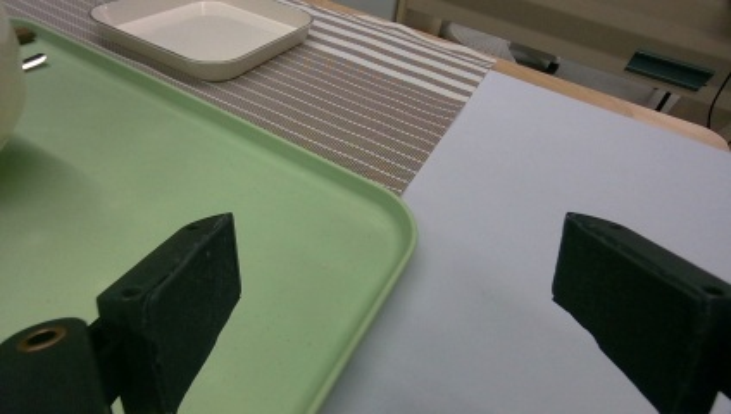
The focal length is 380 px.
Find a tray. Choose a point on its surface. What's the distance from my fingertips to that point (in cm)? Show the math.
Where the fingertips would meet: pixel (394, 235), depth ≈ 11.2 cm
Tray: pixel (211, 38), depth ≈ 34.4 cm
Forward = object depth - fingertip depth = 34.4 - 11.2 = 23.2 cm
Right of the fingertips ≈ -15.0 cm
Down from the fingertips ≈ -16.4 cm
Distance = sqrt(forward^2 + right^2 + down^2) = sqrt(23.2^2 + (-15.0)^2 + (-16.4)^2) = 32.1 cm
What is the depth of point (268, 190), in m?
0.215
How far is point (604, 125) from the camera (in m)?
0.329
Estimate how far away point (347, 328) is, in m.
0.163
